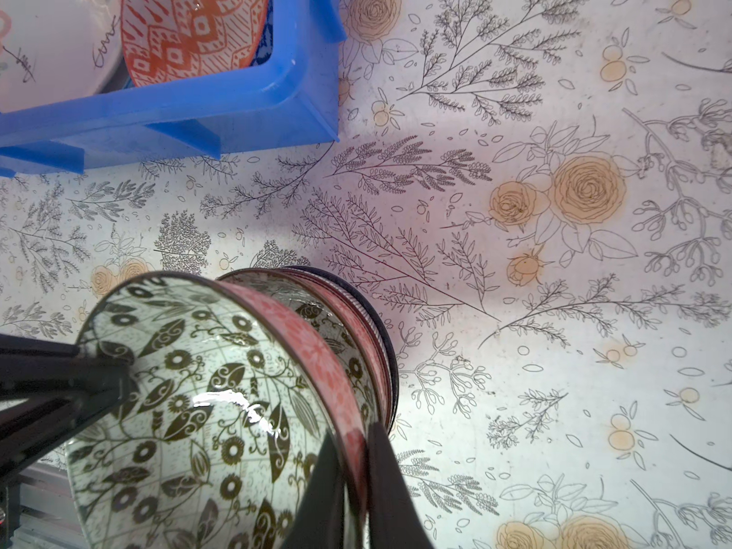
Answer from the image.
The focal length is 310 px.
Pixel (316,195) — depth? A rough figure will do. 231 mm
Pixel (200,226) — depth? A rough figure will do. 257 mm
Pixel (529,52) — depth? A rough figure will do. 194 mm
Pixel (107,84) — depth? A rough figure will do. 216 mm
